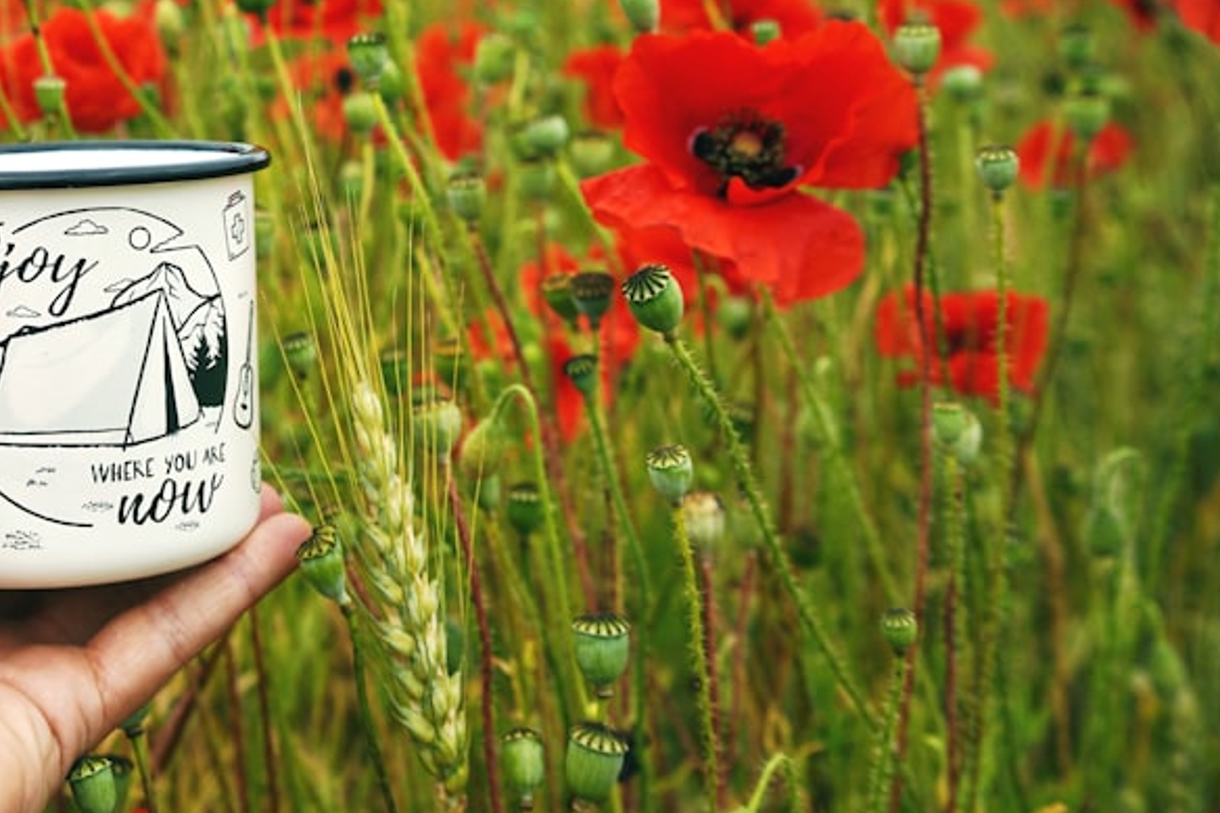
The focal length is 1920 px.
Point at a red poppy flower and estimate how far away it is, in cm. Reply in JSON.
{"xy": [759, 147], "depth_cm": 45.1}
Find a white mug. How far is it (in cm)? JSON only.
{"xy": [38, 358], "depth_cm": 38.7}
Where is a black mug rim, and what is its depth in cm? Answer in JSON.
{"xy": [51, 178], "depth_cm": 38.0}
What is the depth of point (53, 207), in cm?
38.4
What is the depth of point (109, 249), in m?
0.387
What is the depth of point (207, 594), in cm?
41.7
